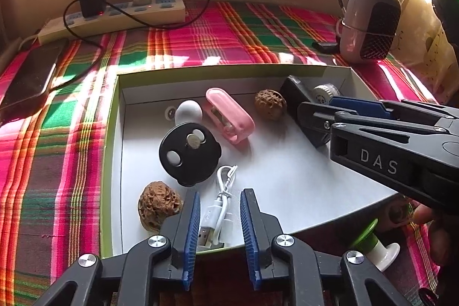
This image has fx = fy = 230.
Operator: To keep a tool well away from the grey speaker, on which side of the white ball should it wait, left or right in the image?
Robot: left
Operator: Which way does the white ball slide in the picture if it's pulled toward the grey speaker, right or left?
Robot: right
Operator: From the camera's view, a person staring at the phone hears 'look at the black disc'. Which way do they turn, left or right?
Robot: right
Operator: Suppose the planner mirrors the frame horizontally. Which side, right or left, holds the phone?
Robot: right
